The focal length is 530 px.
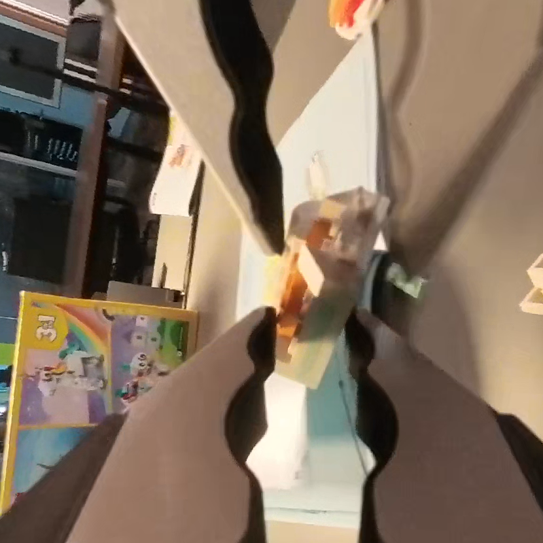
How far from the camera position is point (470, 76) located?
0.290 ft

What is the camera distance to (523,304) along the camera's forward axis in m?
0.155

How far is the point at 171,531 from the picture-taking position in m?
0.069

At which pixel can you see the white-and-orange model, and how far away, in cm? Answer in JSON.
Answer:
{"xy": [316, 280], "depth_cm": 12.3}

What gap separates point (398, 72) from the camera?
264mm

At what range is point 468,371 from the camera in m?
0.182

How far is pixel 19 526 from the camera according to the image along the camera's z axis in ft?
0.235

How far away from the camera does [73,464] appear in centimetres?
8.3
